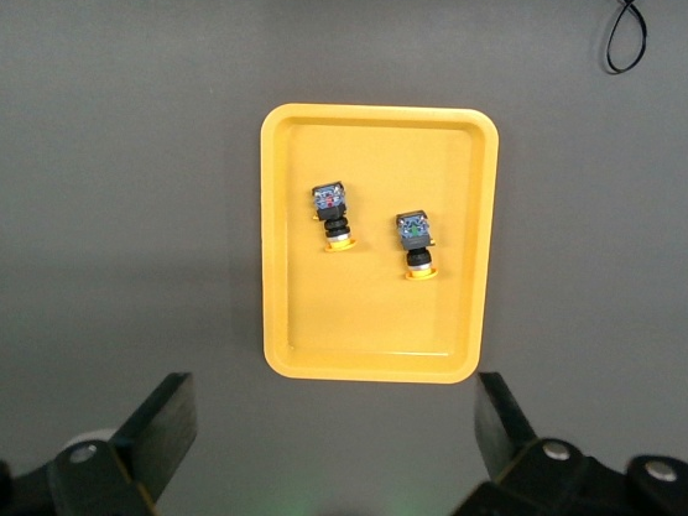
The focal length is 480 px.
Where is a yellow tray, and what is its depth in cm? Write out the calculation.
Pixel: (347, 317)
Edges: (370, 380), (380, 107)
Span in the image = √((380 − 370)² + (380 − 107)²) = 273 px
True span ≈ 33.1 cm
Distance = focal length × true span ÷ span in the image = 480 × 33.1 ÷ 273 = 58.2 cm
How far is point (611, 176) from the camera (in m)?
0.56
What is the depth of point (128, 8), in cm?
53.5
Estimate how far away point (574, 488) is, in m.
0.09
